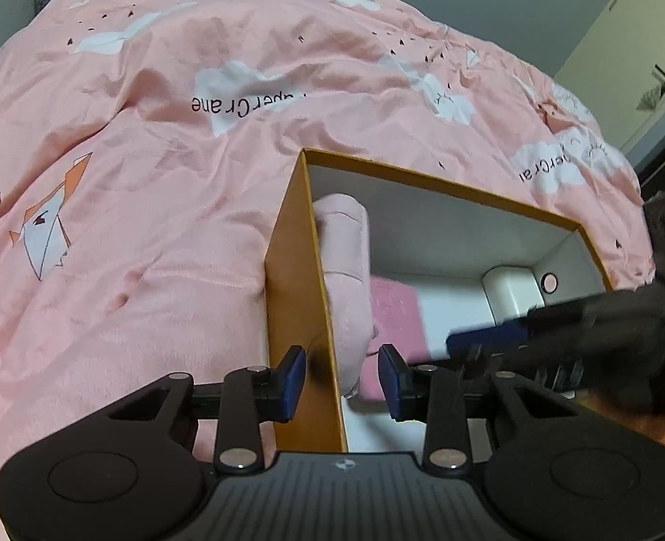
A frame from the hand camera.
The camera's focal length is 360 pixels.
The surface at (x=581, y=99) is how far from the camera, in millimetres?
The surface at (x=581, y=99) appears at a camera distance of 1766 mm.
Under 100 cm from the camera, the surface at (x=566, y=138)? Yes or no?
Yes.
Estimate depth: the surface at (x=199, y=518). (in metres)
The camera is separated from the surface at (x=199, y=518) by 0.045 m.
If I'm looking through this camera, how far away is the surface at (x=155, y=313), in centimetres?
The camera sees the surface at (x=155, y=313) at a depth of 18.9 cm.
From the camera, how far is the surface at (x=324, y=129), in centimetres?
The surface at (x=324, y=129) is at a depth of 39.0 cm.
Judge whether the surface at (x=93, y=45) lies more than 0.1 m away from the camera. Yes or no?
Yes.
